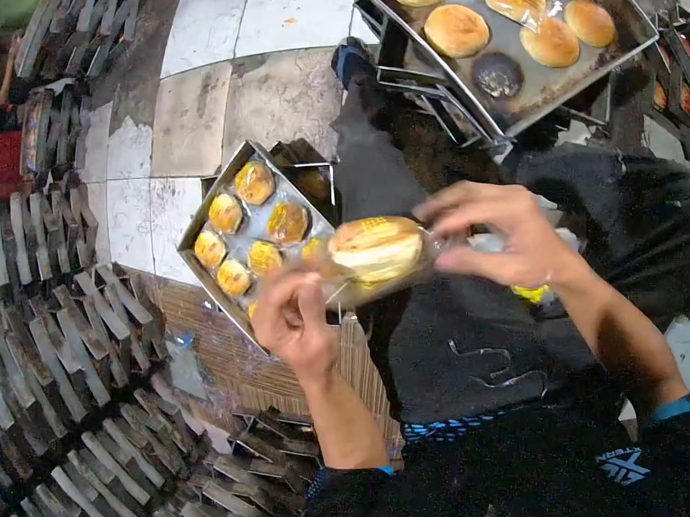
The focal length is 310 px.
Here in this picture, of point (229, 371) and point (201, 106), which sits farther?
point (229, 371)

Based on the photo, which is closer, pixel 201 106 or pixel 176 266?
pixel 201 106

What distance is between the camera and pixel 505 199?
8.75 inches

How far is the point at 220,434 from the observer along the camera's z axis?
1.454 metres

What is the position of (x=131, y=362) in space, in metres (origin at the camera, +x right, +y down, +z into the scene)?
(-1.004, 0.468, 1.113)

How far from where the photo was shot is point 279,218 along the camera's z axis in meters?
0.713

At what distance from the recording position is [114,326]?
103.6cm

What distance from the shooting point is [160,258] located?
115.2 cm

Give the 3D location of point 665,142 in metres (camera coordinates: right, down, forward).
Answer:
(0.961, -0.365, 0.496)

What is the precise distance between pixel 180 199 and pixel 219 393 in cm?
86.5

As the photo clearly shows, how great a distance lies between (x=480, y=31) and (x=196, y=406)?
6.131 feet

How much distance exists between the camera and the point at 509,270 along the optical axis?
0.228 metres

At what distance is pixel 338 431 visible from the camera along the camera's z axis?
0.328m

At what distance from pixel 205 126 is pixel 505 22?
3.118 feet

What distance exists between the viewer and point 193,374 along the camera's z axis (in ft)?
4.228

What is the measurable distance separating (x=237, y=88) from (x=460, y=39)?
29.96 inches

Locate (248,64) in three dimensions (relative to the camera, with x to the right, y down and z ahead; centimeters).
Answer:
(-33.7, -61.5, 82.0)

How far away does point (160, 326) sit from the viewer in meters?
1.248

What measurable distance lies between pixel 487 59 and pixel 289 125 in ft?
1.984

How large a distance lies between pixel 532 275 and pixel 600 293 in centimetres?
8.0
